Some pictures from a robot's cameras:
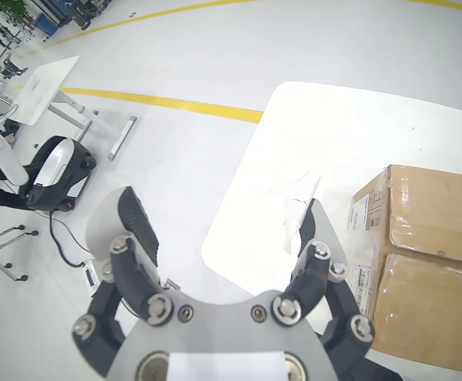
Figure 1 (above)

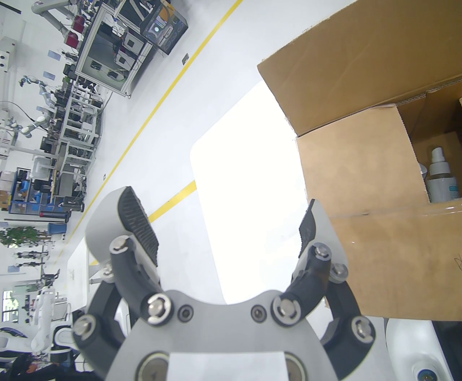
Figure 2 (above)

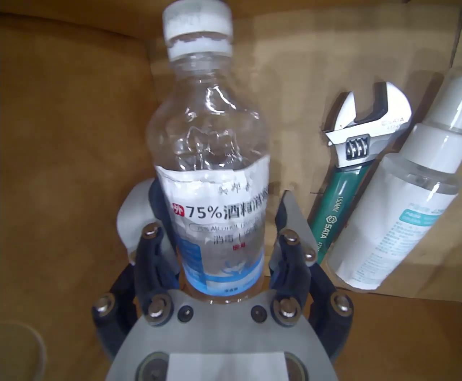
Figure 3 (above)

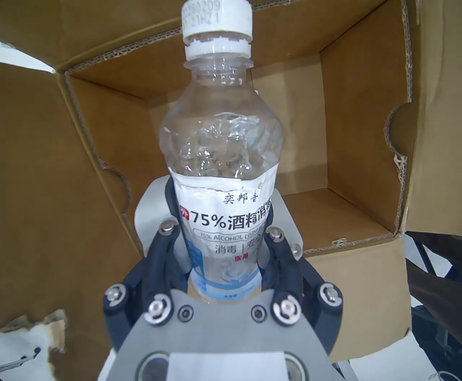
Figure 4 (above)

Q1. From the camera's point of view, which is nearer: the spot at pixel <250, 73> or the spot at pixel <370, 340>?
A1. Measured from the camera, the closer of the spot at pixel <250, 73> and the spot at pixel <370, 340> is the spot at pixel <370, 340>.

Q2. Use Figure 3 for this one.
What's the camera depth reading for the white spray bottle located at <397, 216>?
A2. The white spray bottle located at <397, 216> is at a depth of 9.1cm.

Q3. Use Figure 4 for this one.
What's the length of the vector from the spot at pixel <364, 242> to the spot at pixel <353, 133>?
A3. The direct distance between the spot at pixel <364, 242> and the spot at pixel <353, 133> works out to 14.3cm.

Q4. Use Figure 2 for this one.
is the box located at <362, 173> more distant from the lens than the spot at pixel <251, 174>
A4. No

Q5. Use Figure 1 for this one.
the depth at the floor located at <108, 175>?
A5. The z-distance from the camera to the floor located at <108, 175> is 156.2cm.

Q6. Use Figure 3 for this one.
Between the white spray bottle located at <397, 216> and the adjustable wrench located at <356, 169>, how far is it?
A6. The distance of the adjustable wrench located at <356, 169> from the white spray bottle located at <397, 216> is about 3.6cm.

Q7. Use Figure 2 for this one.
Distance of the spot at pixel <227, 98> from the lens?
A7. From where the picture was taken, the spot at pixel <227, 98> is about 149.2cm away.

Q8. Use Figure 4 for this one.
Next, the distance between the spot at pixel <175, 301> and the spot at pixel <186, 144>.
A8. A straight line from the spot at pixel <175, 301> to the spot at pixel <186, 144> would be 6.4cm long.

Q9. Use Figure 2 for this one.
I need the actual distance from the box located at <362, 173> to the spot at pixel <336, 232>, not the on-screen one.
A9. The box located at <362, 173> and the spot at pixel <336, 232> are 7.7cm apart.

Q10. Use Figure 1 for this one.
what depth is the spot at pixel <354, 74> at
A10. The spot at pixel <354, 74> appears at a camera distance of 109.6cm.

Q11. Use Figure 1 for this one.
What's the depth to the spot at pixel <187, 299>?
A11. Along the camera's viewing axis, the spot at pixel <187, 299> is 6.2cm out.

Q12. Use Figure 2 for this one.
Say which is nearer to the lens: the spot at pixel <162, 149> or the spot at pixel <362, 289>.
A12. Out of the spot at pixel <162, 149> and the spot at pixel <362, 289>, closest to the camera is the spot at pixel <362, 289>.

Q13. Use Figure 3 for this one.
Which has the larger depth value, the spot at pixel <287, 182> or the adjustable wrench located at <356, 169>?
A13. Between the spot at pixel <287, 182> and the adjustable wrench located at <356, 169>, the object deeper in the scene is the spot at pixel <287, 182>.

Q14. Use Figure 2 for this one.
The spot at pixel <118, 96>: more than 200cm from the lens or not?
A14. Yes

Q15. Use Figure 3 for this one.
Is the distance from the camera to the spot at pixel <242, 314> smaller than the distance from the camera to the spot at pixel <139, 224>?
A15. Yes

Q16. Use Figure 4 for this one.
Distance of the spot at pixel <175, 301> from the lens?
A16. The distance between the lens and the spot at pixel <175, 301> is 6.3cm.

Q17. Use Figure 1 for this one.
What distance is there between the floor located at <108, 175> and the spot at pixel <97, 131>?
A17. The estimated distance from the spot at pixel <97, 131> to the floor located at <108, 175> is 65.8cm.

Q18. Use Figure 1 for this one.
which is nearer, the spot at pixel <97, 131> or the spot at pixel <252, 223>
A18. Between the spot at pixel <97, 131> and the spot at pixel <252, 223>, the one that comes first in depth is the spot at pixel <252, 223>.

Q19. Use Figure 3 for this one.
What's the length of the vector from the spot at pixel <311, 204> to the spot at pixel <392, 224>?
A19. The vector from the spot at pixel <311, 204> to the spot at pixel <392, 224> has a length of 5.1cm.

